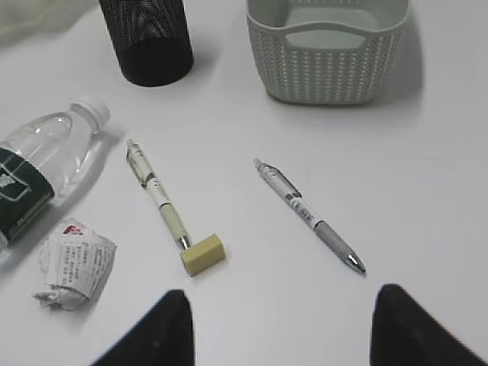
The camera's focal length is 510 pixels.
finger alignment to the basket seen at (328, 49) - 4.5 centimeters right; 2.3 centimeters up
the paper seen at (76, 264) distance along gripper axis - 22.7 centimeters
the paper lateral displacement from the jaws - 14.4 centimeters left
depth to the basket - 44.0 centimeters
